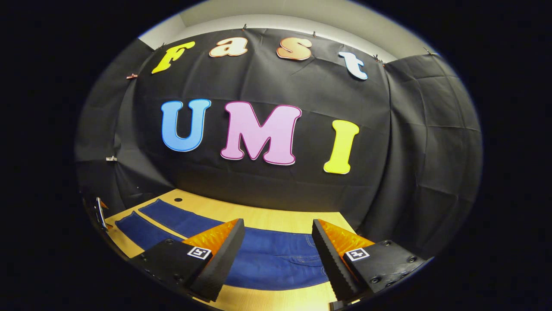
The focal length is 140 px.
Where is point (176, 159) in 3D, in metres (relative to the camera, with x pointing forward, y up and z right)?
(0.601, -0.002, -0.538)

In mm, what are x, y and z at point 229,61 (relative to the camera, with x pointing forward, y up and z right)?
(490, 544, -232)

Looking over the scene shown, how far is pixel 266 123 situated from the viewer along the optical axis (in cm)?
56.4

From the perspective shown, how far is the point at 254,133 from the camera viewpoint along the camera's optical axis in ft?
1.87

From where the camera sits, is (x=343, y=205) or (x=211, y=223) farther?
(x=343, y=205)

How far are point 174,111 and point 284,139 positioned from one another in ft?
1.97

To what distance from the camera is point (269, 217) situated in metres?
0.63

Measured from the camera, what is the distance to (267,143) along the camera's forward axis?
1.929 feet

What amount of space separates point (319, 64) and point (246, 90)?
0.40 m

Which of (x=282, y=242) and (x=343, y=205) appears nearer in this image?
(x=282, y=242)

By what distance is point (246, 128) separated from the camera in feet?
1.85

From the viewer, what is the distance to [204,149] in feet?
1.95

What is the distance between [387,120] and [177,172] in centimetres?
127.9

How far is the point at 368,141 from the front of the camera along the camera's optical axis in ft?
2.05

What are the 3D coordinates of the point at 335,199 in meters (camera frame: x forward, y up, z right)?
(0.697, -0.261, 0.333)

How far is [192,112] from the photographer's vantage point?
1.782 feet

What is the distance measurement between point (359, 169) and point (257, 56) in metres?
0.85

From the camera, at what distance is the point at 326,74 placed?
0.53 m

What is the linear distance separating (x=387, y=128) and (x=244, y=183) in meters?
0.89

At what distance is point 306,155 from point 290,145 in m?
0.09
